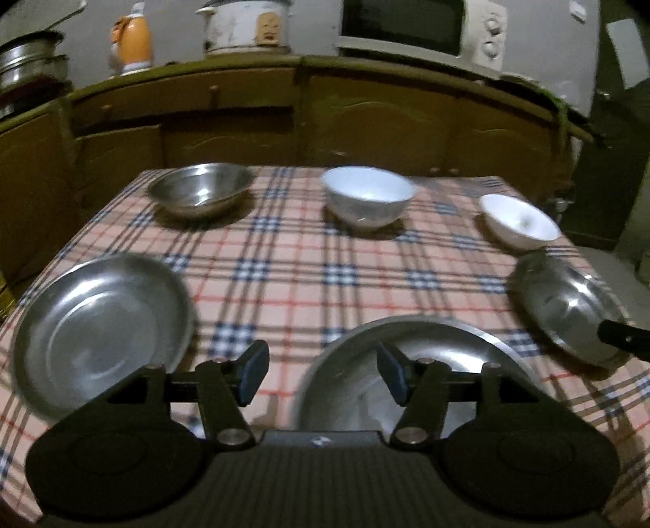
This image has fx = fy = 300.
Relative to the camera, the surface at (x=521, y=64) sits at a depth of 31.8 inches.
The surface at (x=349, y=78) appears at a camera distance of 22.8 inches.
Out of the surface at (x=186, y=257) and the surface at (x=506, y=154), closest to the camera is the surface at (x=186, y=257).
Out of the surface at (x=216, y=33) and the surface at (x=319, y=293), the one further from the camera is the surface at (x=216, y=33).
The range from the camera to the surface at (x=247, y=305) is 11.3 inches.
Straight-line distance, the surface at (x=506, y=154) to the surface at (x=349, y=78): 17.8 inches.
